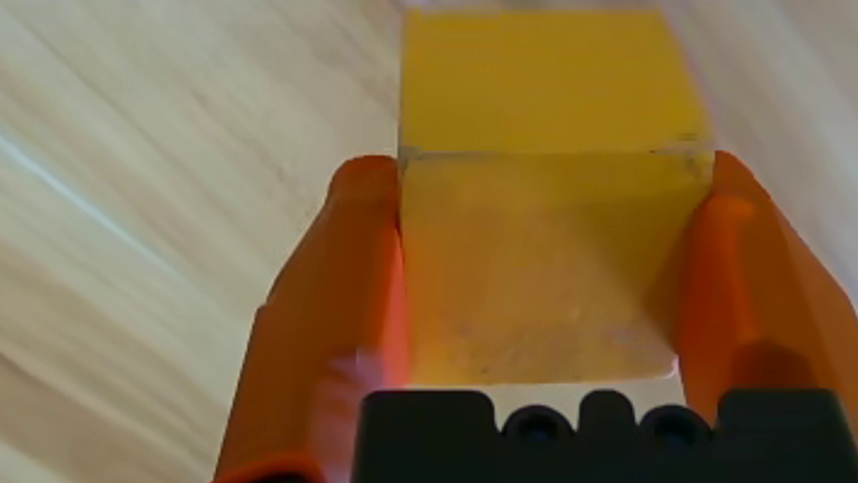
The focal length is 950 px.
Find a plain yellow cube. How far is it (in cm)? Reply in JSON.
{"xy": [548, 149], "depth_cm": 12.3}
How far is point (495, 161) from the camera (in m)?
0.122
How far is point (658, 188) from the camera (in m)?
0.125
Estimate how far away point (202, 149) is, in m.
0.228
